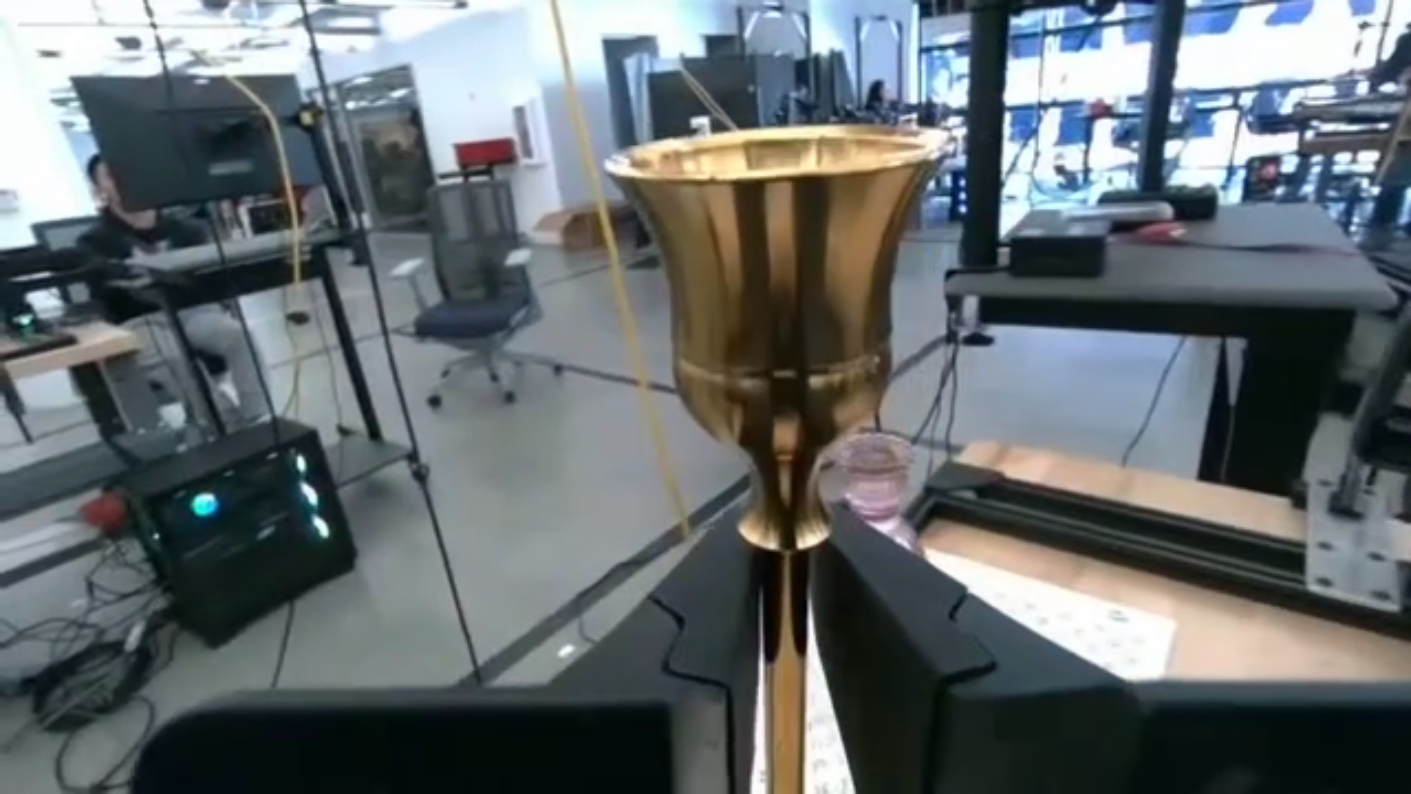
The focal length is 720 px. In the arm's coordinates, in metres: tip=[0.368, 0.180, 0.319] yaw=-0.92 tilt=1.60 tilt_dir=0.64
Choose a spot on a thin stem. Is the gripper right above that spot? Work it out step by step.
Thin stem: pixel (777, 629)
Where the gripper would land: (776, 528)
Gap right in the image ≈ -0.001 m
Gap up in the image ≈ -0.016 m
Image right, in the arm's axes = (cos(yaw), sin(yaw)) = (cos(-0.92), sin(-0.92)) = (0.606, -0.796)
Image up, in the arm's axes = (-sin(yaw), cos(yaw)) = (0.796, 0.606)
Move = gap right · image right + gap up · image up = -0.001 · (0.606, -0.796) + (-0.016) · (0.796, 0.606) = (-0.013, -0.009) m
Goal = tip + move = (0.368, 0.180) + (-0.013, -0.009) = (0.355, 0.171) m
Length of the move = √((-0.013)² + (-0.009)²) = 0.016 m
Lined up (within 0.02 m)? 0.016 < 0.02, so yes
